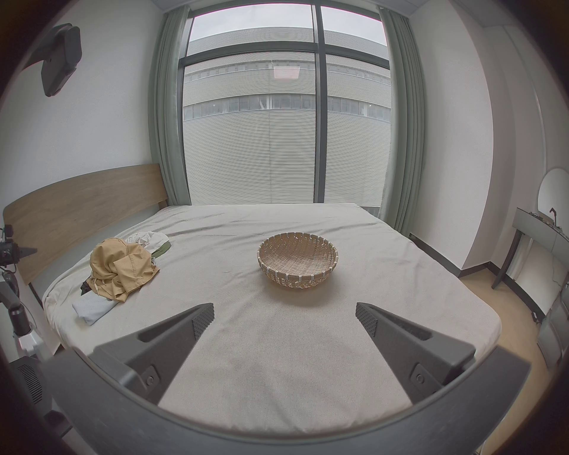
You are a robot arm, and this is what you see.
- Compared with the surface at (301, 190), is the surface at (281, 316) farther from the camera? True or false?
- False.
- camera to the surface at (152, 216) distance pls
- 112.3 cm.
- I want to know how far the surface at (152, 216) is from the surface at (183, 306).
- 120.9 cm.
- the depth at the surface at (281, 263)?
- 58.6 cm.
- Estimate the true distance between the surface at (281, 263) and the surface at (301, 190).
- 113.2 cm.
